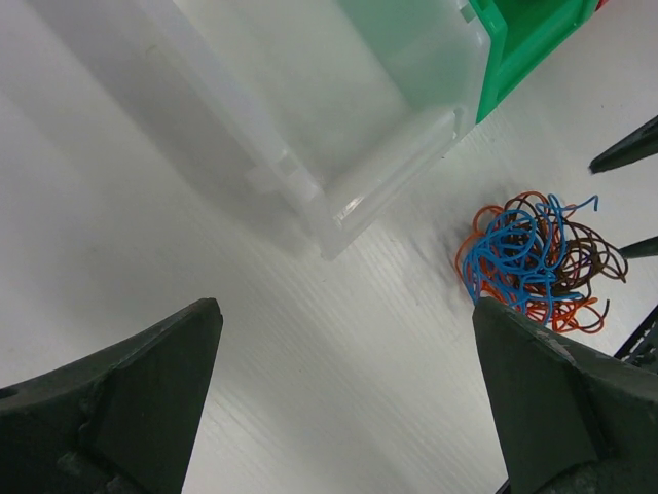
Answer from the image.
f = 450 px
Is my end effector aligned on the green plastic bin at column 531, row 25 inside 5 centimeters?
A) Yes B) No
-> B)
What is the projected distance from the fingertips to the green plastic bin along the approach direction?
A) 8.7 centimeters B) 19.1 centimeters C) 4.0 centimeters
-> B)
